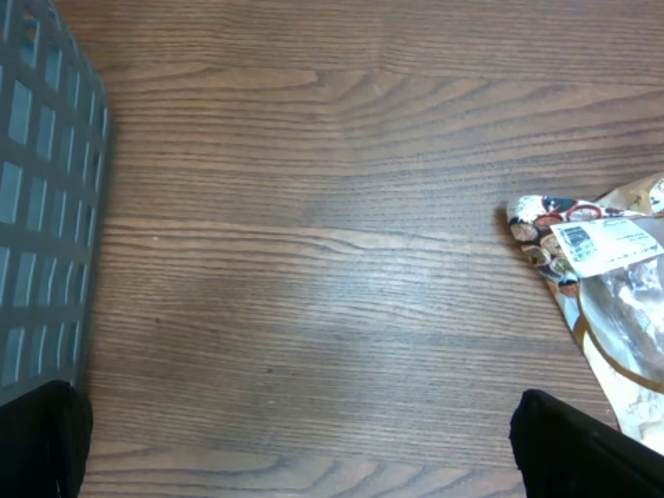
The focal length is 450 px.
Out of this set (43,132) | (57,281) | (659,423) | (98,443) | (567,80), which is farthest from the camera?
(567,80)

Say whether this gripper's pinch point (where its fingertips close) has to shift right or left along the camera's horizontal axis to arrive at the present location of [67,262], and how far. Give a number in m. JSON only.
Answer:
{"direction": "left", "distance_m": 0.146}

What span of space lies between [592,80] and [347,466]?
344 mm

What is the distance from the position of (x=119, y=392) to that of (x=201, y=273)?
0.104m

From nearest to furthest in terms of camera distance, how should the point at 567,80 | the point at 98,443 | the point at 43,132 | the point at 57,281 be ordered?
the point at 43,132 → the point at 57,281 → the point at 98,443 → the point at 567,80

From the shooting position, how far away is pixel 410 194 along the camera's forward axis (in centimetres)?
34.2

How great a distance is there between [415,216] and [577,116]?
148mm

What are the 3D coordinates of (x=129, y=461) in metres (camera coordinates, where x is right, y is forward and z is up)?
(-0.146, 0.309, -0.153)

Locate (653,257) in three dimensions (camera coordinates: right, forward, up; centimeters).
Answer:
(23.6, 34.7, -0.7)

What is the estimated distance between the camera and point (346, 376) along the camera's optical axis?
0.324 m

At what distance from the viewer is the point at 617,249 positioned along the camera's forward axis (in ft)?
1.084

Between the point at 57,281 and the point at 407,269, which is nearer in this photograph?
the point at 57,281

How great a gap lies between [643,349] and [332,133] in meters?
0.275

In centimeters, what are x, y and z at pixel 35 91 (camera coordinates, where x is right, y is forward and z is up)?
(-14.0, 20.1, 7.4)

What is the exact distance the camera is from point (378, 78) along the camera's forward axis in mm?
352

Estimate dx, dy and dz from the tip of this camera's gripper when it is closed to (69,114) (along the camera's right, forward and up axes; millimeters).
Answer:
(-138, 145, 110)

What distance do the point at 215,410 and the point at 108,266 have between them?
0.132m

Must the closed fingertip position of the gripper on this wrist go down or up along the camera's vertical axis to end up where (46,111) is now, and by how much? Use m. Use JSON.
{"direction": "up", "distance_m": 0.103}

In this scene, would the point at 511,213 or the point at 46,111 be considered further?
the point at 511,213

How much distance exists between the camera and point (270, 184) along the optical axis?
33.7cm

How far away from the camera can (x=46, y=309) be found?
22.9cm

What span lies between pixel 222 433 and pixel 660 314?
12.93 inches

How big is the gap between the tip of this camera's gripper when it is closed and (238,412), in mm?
245

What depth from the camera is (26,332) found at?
0.211 metres

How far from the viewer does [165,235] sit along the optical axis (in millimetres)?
328

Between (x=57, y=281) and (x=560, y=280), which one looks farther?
(x=560, y=280)

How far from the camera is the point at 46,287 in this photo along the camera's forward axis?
0.227 meters
